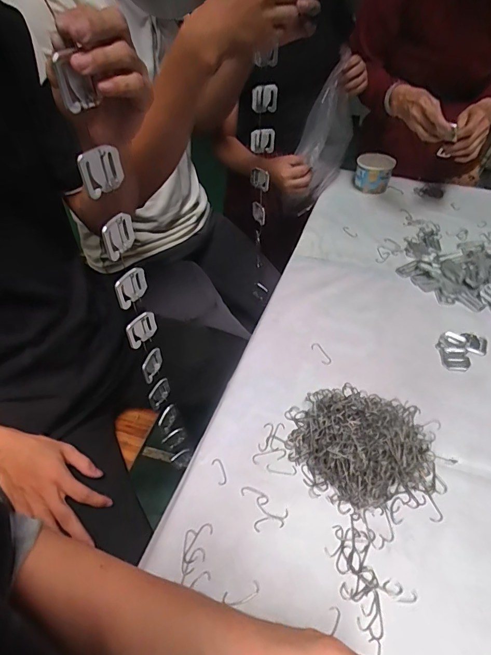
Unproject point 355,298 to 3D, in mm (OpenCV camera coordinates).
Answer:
(202, -53, 734)

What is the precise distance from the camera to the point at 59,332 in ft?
1.97

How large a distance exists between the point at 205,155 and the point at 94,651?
0.96 metres

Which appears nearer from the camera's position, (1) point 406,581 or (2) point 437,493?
(1) point 406,581

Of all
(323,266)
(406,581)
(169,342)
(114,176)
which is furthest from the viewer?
(323,266)

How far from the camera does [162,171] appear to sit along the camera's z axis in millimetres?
613

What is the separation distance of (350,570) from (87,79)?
0.50m

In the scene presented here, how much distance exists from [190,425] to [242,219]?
620mm

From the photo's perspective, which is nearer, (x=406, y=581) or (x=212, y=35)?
(x=406, y=581)

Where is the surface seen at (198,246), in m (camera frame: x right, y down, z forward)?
(-0.113, -0.192, 0.945)

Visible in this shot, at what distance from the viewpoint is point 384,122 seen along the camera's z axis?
108.0 cm

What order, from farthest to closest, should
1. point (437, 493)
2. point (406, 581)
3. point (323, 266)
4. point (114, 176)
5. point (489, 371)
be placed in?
point (323, 266), point (489, 371), point (437, 493), point (406, 581), point (114, 176)

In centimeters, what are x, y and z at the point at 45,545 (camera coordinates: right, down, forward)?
(-15.3, 16.7, 30.6)

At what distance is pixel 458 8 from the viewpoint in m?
0.89

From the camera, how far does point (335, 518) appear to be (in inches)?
17.74

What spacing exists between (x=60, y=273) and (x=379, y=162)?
0.83 metres

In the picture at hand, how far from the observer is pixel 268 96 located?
26.01 inches

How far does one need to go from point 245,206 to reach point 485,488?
83.4 cm

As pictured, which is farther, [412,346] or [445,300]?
[445,300]

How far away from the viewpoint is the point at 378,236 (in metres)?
0.87

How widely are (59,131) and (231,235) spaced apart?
0.64 meters

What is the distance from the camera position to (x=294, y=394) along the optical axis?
0.57 meters

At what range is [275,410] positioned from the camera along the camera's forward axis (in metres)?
0.55
